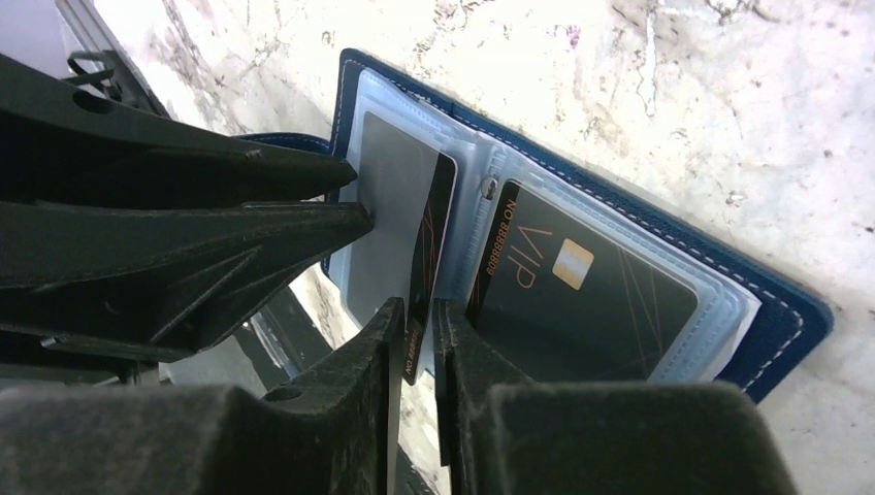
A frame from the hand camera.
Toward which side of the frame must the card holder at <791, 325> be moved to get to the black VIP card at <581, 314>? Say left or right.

Left

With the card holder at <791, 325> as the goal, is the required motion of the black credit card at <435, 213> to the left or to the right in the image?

Right

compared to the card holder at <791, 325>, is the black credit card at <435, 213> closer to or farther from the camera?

Farther

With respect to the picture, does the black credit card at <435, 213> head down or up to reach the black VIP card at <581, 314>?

Down

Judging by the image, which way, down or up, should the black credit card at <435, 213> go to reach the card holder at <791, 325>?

Down

